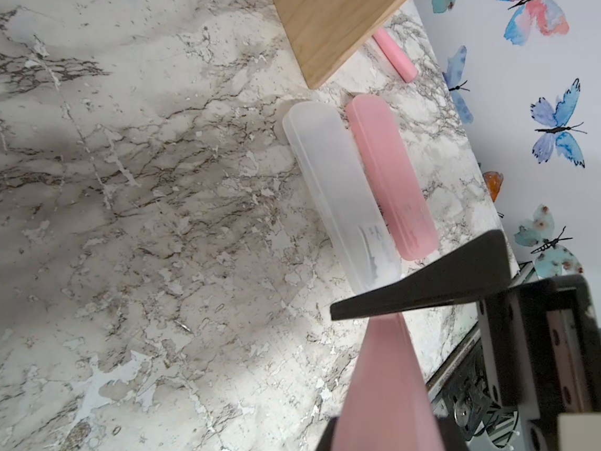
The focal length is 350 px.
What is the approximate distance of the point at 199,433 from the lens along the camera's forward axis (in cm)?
28.0

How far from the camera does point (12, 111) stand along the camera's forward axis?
0.287 metres

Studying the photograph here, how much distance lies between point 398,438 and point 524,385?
8.8 centimetres

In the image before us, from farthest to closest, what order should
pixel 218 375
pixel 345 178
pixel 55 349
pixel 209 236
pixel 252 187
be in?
pixel 345 178 > pixel 252 187 > pixel 209 236 > pixel 218 375 > pixel 55 349

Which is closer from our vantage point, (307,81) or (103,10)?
(103,10)

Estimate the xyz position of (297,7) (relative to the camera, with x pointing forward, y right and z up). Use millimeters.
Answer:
(422, 2, 233)

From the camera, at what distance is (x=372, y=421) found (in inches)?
3.26

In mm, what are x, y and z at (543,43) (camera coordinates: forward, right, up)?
(550, 430, 306)

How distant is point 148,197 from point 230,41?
187mm

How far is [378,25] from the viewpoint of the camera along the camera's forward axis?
0.355 meters

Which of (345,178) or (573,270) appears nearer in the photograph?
(345,178)

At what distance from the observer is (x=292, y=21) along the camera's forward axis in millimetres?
436

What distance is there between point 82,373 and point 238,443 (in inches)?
4.55

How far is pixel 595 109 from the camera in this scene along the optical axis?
0.509m

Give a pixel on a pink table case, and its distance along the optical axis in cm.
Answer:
(391, 180), 45.9 cm

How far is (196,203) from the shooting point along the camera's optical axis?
0.330 m

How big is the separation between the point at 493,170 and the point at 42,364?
2.366 ft

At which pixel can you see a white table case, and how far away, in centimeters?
[341, 196], 40.9 centimeters

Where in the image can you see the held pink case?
[385, 431]

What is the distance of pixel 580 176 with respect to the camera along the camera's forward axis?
550 millimetres
